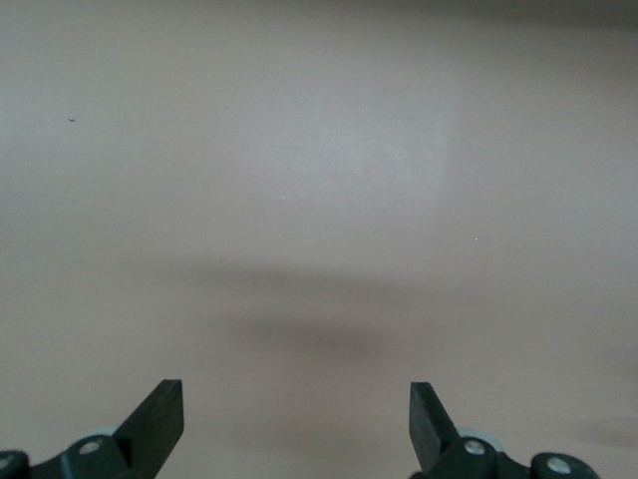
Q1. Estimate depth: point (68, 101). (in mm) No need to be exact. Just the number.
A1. 531

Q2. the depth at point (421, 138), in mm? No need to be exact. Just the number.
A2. 526

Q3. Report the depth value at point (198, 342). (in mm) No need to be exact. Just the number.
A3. 564

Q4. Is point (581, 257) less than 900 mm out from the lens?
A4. Yes

